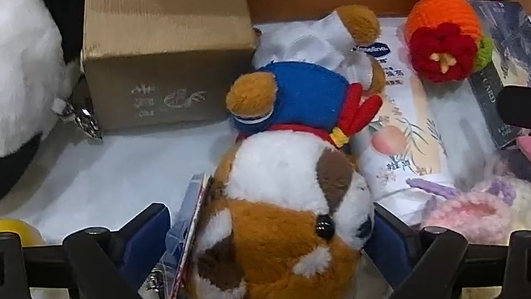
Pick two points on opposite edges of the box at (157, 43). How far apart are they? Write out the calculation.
True span ≈ 5.8 cm
Edge pixels: (83, 48), (255, 37)
Span in pixels = sqrt((255 - 83)^2 + (48 - 37)^2) = 172 px
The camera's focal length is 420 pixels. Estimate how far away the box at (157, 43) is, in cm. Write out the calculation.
Distance = focal length * true span / span in pixels = 420 * 5.8 / 172 = 14.2 cm
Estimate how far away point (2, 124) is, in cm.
12.2
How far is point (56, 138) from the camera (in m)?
0.17
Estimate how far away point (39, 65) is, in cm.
12.8
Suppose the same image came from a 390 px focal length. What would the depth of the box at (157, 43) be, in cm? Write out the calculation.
Distance = focal length * true span / span in pixels = 390 * 5.8 / 172 = 13.2 cm
